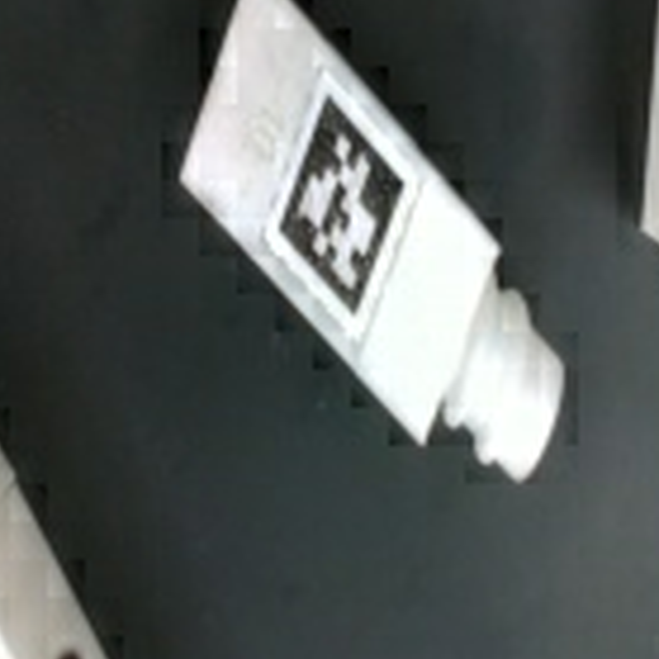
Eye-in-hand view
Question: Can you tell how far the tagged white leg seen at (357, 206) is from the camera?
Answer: Around 0.161 m.

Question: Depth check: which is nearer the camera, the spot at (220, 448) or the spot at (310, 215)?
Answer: Going with the spot at (310, 215).

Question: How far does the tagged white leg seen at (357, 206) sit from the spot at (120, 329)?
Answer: It's about 0.070 m.

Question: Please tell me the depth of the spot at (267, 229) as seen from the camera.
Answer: I'd say 0.161 m.

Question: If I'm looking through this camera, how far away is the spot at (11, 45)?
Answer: 0.186 m or so.

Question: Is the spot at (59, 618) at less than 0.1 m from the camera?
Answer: no

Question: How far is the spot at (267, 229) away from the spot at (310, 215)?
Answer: Approximately 0.009 m.

